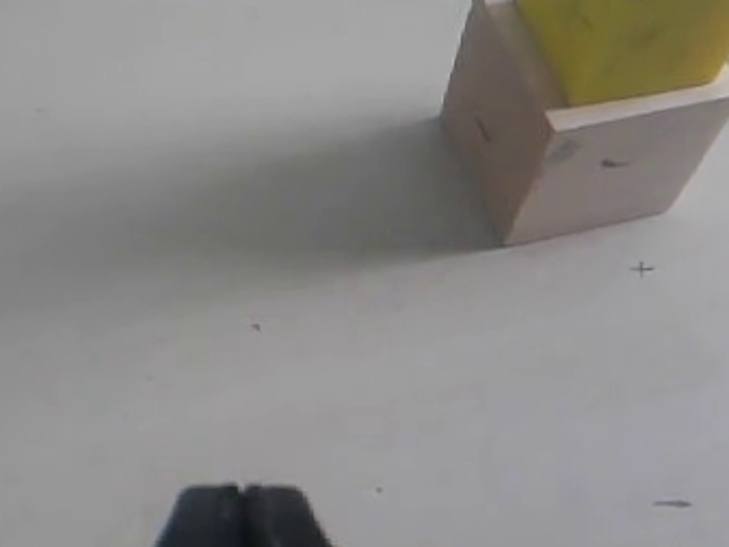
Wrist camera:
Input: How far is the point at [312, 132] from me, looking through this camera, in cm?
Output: Roughly 49.7 centimeters from the viewpoint.
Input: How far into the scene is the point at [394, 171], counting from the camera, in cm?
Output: Roughly 48.9 centimeters.
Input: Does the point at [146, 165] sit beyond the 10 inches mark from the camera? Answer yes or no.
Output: yes
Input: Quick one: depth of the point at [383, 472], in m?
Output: Approximately 0.409 meters.
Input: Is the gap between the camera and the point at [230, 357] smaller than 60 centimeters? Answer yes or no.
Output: yes
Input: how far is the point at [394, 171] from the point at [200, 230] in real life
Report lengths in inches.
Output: It's about 3.7 inches.
